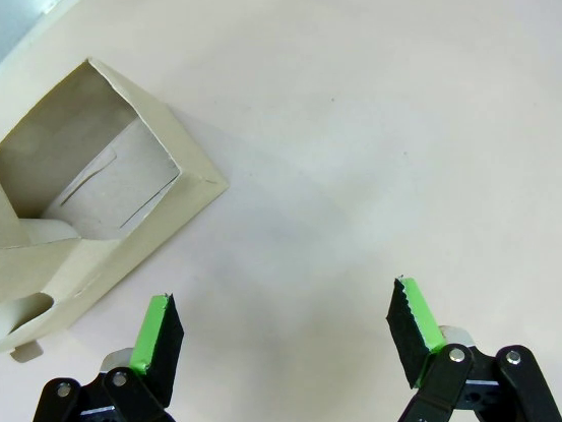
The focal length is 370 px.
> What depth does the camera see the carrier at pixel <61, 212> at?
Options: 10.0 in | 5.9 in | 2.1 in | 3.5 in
10.0 in
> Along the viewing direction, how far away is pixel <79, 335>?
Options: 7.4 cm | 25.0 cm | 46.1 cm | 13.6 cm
25.0 cm
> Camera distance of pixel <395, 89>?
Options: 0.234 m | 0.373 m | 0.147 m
0.234 m
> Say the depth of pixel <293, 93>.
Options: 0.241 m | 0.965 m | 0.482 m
0.241 m
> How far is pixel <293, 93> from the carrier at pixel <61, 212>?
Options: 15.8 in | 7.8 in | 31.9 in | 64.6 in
7.8 in
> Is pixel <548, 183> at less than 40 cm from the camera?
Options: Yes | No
Yes
